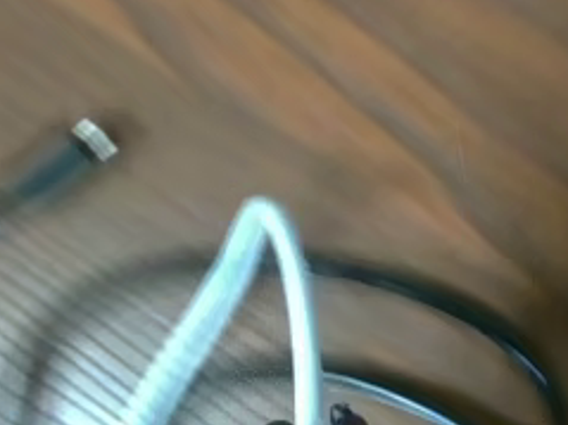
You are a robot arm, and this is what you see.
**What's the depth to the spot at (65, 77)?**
I'd say 19.2 cm.

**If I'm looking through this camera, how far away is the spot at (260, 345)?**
About 17.5 cm.

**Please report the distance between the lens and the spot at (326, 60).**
18.2 cm or so.

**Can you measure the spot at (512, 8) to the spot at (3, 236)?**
I'd say 13.2 cm.

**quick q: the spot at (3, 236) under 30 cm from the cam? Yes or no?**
Yes.

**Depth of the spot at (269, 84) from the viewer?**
18.3 cm or so.

